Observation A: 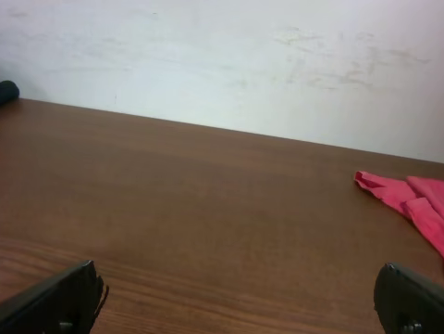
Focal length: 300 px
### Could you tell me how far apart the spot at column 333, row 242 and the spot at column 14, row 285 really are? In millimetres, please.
approx. 333mm

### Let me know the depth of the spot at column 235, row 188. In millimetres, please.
approx. 441mm

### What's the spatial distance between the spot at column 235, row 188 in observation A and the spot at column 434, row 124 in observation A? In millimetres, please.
approx. 412mm

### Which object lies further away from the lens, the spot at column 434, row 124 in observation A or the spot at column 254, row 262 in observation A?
the spot at column 434, row 124 in observation A

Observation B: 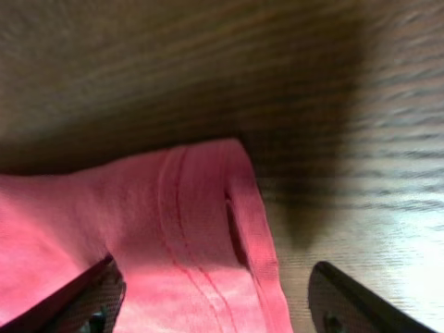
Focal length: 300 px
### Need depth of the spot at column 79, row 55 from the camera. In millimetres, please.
approx. 102mm

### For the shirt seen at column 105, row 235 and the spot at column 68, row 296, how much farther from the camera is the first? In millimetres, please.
approx. 33mm

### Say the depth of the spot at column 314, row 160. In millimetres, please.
approx. 94mm

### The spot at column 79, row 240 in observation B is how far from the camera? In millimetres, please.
approx. 104mm

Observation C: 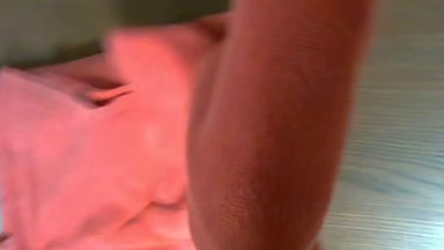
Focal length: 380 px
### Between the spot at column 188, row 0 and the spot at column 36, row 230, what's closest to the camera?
the spot at column 188, row 0

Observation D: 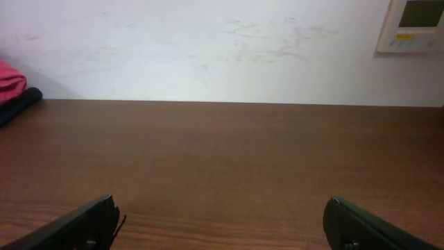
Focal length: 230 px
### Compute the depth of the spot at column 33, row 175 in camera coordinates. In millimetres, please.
approx. 371mm

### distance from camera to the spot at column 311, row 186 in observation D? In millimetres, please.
approx. 342mm

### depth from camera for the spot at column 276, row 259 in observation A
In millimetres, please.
approx. 327mm

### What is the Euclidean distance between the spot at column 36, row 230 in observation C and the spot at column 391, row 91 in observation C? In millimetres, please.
approx. 310mm

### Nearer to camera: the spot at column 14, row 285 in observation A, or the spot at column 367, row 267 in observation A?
the spot at column 14, row 285 in observation A

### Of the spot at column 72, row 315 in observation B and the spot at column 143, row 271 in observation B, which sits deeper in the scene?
the spot at column 143, row 271 in observation B

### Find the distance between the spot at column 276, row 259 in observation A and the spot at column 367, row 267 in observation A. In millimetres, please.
approx. 103mm

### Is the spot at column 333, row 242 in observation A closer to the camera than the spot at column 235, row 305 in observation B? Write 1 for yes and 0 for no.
0

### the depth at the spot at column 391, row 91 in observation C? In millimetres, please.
approx. 225mm

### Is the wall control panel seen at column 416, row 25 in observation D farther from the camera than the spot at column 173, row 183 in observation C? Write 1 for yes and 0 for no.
1

